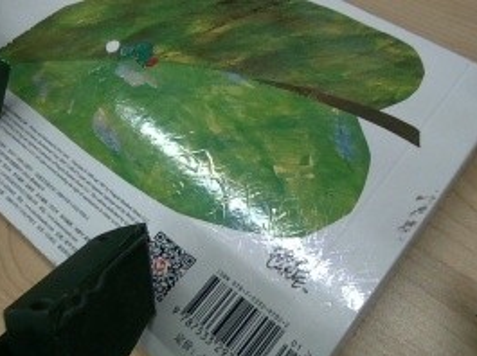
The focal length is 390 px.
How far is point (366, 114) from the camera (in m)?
0.121
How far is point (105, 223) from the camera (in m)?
0.101
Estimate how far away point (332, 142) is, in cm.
10.3
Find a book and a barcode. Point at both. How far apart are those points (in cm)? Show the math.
Book: at (267, 126), depth ≈ 10.6 cm
Barcode: at (227, 315), depth ≈ 8.8 cm
Difference across the image ≈ 4.7 cm
Depth difference = 10.6 − 8.8 = 1.8 cm
Total distance = √(difference across the image² + depth difference²) = √(4.7² + 1.8²) = 5.0 cm
